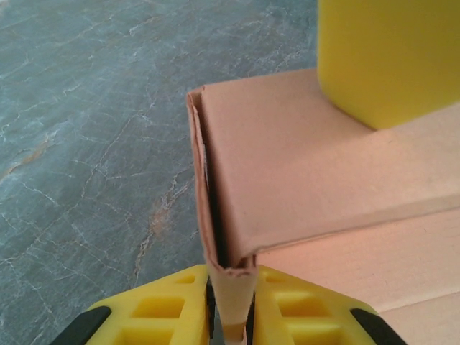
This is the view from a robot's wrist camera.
Right now, the paper box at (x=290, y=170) is 4.6 cm from the gripper tips.
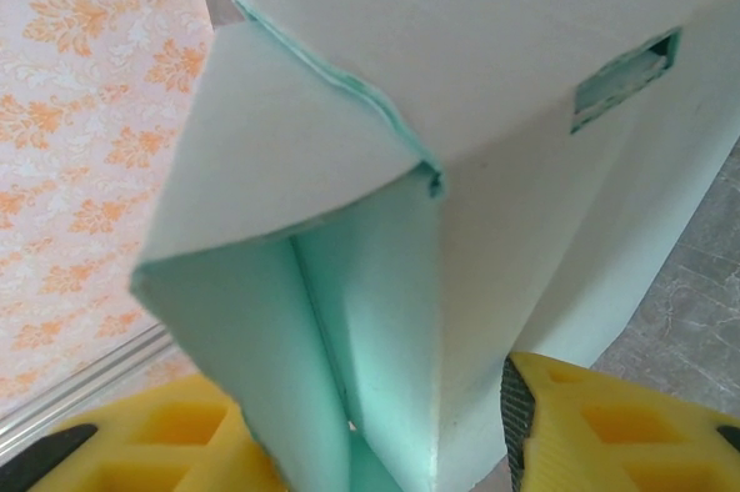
Right now, the paper box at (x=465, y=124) is 6.0 cm from the gripper tips.
